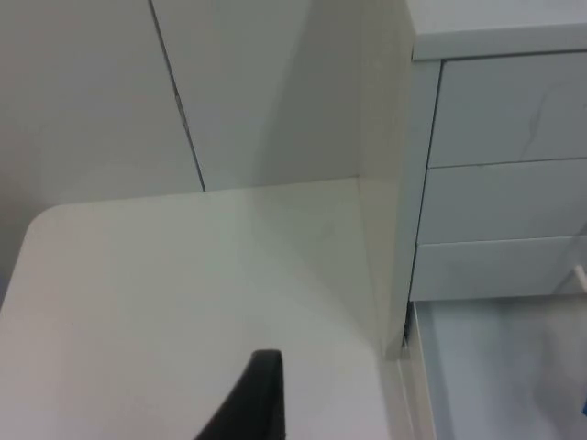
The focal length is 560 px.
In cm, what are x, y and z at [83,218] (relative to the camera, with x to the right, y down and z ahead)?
(-26.2, -1.4, 69.4)

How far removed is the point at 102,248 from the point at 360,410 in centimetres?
35.1

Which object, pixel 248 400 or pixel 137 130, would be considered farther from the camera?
pixel 137 130

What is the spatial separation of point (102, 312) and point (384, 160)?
35.1cm

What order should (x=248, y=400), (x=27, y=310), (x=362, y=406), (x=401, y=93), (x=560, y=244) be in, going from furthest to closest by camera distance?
(x=27, y=310), (x=362, y=406), (x=560, y=244), (x=401, y=93), (x=248, y=400)

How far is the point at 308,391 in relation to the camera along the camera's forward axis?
523mm

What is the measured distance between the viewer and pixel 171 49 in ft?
1.823

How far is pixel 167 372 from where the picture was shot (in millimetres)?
544

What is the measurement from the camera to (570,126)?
32.6 centimetres

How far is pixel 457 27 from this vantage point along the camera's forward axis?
0.915 ft

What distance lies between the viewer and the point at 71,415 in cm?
52.1

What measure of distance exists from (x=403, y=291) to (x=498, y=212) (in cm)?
10.4

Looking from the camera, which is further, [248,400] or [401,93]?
[401,93]

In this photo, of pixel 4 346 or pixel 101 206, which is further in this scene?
pixel 101 206

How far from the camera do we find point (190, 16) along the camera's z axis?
531 mm

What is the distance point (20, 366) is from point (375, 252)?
36.6 centimetres

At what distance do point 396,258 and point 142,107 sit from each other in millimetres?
341

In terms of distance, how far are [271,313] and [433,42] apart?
36.4cm

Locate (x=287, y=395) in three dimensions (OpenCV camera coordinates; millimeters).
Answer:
(-9, 153, 521)

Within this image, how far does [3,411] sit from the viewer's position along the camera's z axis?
0.527 meters

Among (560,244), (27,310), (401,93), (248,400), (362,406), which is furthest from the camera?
(27,310)

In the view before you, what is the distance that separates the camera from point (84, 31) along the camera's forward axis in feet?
1.760

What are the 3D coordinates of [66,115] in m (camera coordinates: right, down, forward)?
(-0.247, -0.123, 0.607)
